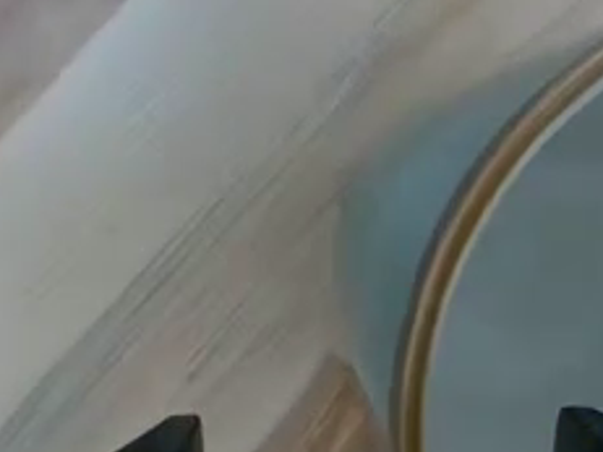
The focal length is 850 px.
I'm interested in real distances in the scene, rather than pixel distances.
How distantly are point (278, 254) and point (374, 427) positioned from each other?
5.2cm

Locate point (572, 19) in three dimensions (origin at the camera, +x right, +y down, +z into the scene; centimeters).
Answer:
(6.5, -4.9, 20.9)

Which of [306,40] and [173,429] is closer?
[173,429]

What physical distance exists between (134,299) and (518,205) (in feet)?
0.311

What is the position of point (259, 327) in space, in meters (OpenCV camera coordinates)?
(-0.010, 0.025, 0.208)

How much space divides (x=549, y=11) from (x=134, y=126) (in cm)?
10.2

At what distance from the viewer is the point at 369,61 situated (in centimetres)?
20.4

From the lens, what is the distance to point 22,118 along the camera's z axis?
0.643ft

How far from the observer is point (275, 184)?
0.205 m

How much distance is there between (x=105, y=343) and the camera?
0.204m

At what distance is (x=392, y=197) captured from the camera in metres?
0.208

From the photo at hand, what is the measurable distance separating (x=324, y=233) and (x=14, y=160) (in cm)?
7.5

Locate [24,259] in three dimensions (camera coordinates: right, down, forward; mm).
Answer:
(-65, 8, 199)

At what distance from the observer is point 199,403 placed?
20.9cm

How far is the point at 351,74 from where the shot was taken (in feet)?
0.669

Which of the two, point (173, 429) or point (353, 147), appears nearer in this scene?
point (173, 429)

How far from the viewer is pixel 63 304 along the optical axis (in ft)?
0.662

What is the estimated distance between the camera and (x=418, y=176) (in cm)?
20.8

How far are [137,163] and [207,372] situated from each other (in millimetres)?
54

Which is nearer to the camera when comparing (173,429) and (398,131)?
(173,429)

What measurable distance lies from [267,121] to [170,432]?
116 mm
